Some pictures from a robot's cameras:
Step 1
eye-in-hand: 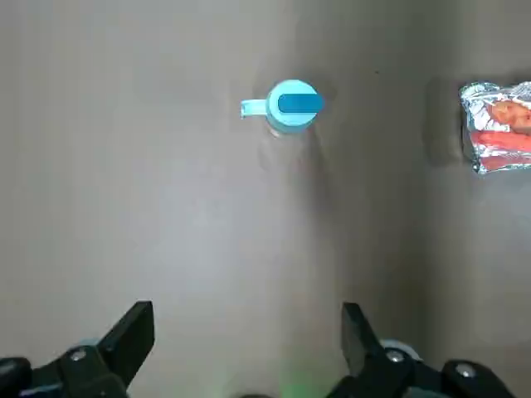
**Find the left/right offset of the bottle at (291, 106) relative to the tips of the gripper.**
Right by 3.4 centimeters.

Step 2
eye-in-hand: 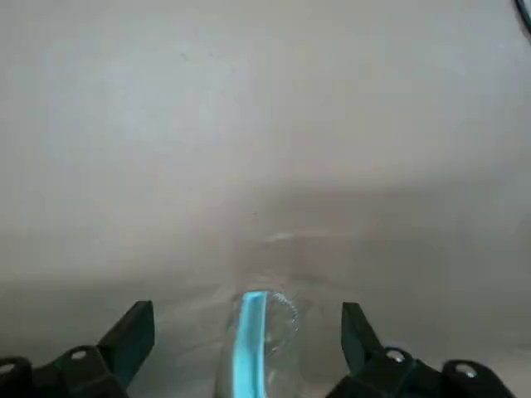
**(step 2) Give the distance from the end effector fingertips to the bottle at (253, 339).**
11.6 centimeters.

